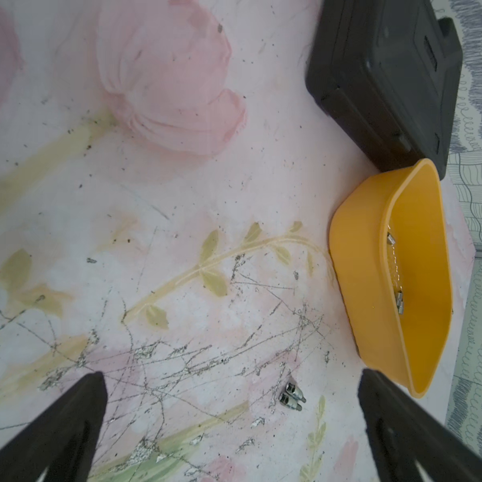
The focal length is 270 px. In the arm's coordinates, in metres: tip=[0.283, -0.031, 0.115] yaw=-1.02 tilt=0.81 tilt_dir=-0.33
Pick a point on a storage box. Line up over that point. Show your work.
Storage box: pixel (354, 271)
Spot straight below the gripper: (136, 322)
Gap right in the picture ≈ 0.211 m
Gap up in the picture ≈ 0.016 m
Picture right, in the arm's axes = (cos(yaw), sin(yaw)) = (cos(-1.02), sin(-1.02)) = (0.523, -0.852)
Picture up, in the arm's axes = (-sin(yaw), cos(yaw)) = (0.852, 0.523)
Move = gap right * picture right + gap up * picture up = 0.211 * (0.523, -0.852) + 0.016 * (0.852, 0.523) = (0.124, -0.171) m
Goal = tip + move = (0.283, -0.031) + (0.124, -0.171) = (0.407, -0.202) m
Length of the move = sqrt(0.124^2 + (-0.171)^2) = 0.211 m
Lined up to begin with (within 0.02 m)? 0.211 >= 0.02, so no
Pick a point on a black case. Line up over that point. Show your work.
Black case: pixel (381, 74)
Spot straight below the gripper: (136, 322)
Gap right in the picture ≈ 0.180 m
Gap up in the picture ≈ 0.176 m
Picture right, in the arm's axes = (cos(yaw), sin(yaw)) = (cos(-1.02), sin(-1.02)) = (0.523, -0.852)
Picture up, in the arm's axes = (-sin(yaw), cos(yaw)) = (0.852, 0.523)
Move = gap right * picture right + gap up * picture up = 0.180 * (0.523, -0.852) + 0.176 * (0.852, 0.523) = (0.244, -0.061) m
Goal = tip + move = (0.283, -0.031) + (0.244, -0.061) = (0.527, -0.092) m
Length of the move = sqrt(0.244^2 + (-0.061)^2) = 0.252 m
Lined up to begin with (within 0.02 m)? 0.252 >= 0.02, so no
